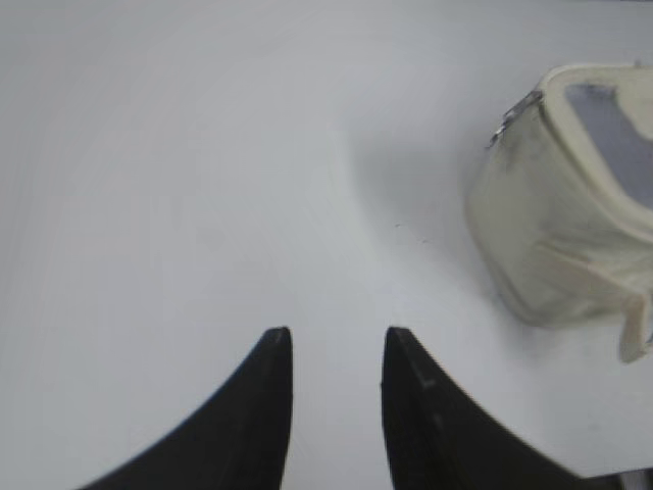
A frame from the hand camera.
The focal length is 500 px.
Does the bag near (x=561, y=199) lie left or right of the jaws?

Right

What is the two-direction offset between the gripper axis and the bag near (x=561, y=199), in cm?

Right: 14.6 centimetres, down: 2.6 centimetres

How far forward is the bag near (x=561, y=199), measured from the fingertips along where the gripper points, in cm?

20.7 centimetres

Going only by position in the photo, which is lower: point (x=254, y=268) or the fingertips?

The fingertips

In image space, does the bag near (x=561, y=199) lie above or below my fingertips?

Above

